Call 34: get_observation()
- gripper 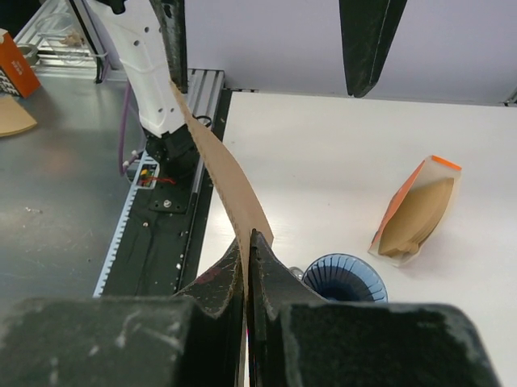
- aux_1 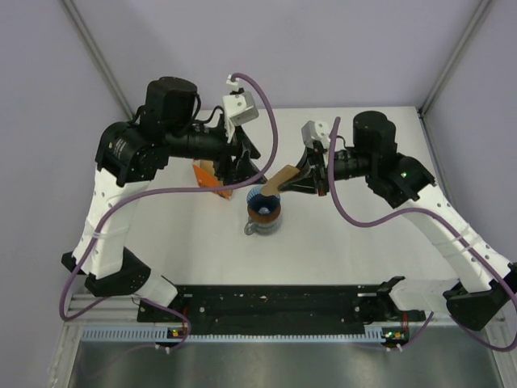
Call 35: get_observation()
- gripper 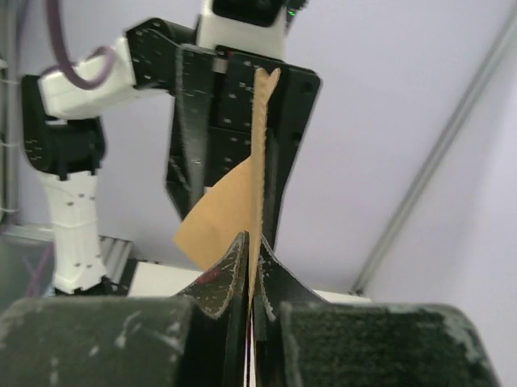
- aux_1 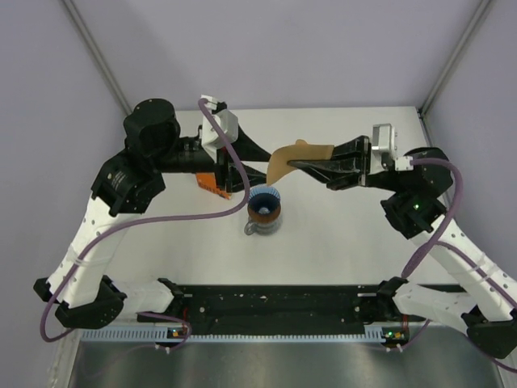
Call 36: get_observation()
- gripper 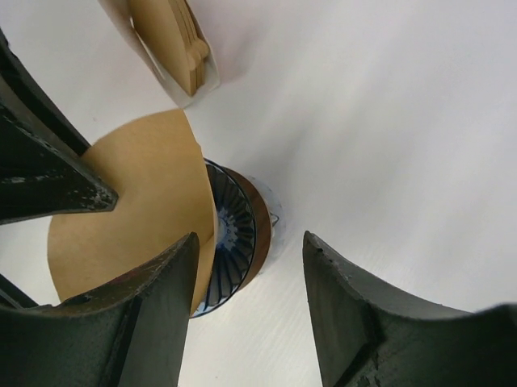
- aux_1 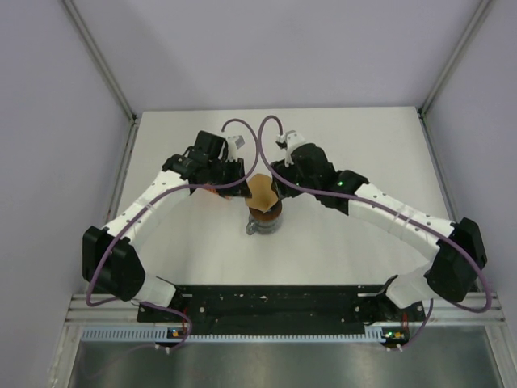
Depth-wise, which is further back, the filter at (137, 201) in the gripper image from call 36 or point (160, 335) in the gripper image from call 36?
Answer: the filter at (137, 201) in the gripper image from call 36
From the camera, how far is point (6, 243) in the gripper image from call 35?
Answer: ~72.8 centimetres
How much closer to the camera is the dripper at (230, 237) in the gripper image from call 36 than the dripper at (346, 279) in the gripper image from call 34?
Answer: 19.3 centimetres
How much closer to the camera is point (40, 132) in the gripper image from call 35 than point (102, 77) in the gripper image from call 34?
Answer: 36.4 centimetres
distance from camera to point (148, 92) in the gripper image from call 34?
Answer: ~42.8 centimetres
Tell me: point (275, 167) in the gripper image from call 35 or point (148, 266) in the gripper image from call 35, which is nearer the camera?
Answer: point (275, 167) in the gripper image from call 35
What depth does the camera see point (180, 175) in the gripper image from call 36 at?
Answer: ~16.4 centimetres
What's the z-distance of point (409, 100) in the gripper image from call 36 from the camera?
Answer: ~31.7 centimetres
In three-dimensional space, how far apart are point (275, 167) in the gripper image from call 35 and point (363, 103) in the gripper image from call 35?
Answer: ~66.0 centimetres
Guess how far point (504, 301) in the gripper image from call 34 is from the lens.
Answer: ~49.2 centimetres
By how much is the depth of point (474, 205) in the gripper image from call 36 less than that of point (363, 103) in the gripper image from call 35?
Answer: 47.5 centimetres
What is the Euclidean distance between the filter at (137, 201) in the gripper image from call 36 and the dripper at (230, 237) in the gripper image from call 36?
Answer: ~5.8 centimetres
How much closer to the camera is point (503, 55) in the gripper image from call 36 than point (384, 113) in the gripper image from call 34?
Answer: 40.5 centimetres
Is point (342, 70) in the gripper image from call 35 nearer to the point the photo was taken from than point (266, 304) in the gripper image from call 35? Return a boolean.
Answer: false
